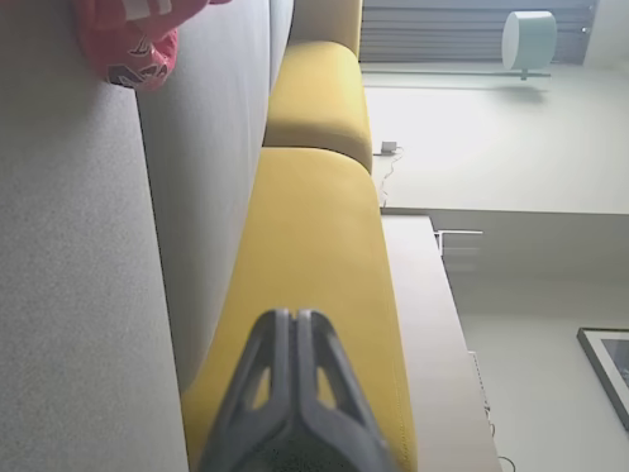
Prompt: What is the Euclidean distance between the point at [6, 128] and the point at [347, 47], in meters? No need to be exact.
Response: About 2.54 meters apart.

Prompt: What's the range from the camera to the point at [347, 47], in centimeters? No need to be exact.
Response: I'd say 265 centimeters.

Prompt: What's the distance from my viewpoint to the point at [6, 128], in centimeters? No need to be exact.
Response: Depth: 24 centimeters.

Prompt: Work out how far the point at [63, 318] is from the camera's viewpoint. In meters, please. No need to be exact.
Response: The point at [63, 318] sits about 0.30 meters away.

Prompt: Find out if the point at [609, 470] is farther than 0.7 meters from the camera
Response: Yes

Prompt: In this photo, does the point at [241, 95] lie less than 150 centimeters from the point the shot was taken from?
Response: Yes

